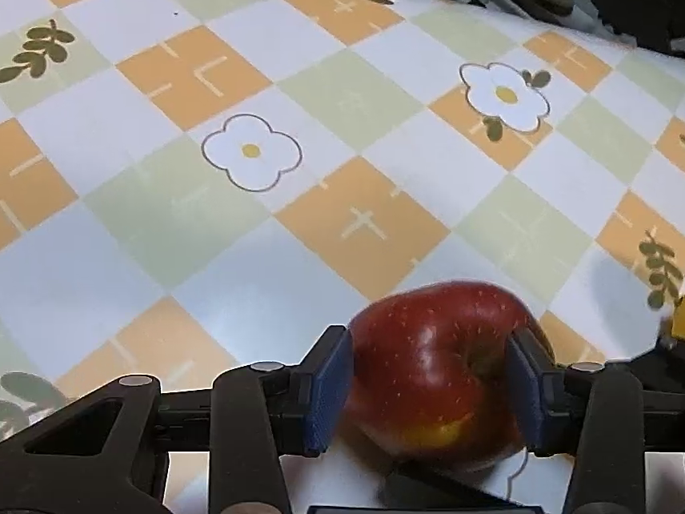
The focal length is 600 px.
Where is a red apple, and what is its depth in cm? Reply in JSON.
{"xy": [427, 394], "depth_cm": 14.7}
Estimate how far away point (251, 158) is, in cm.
24.8
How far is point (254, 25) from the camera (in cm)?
29.7
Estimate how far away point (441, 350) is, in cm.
15.2
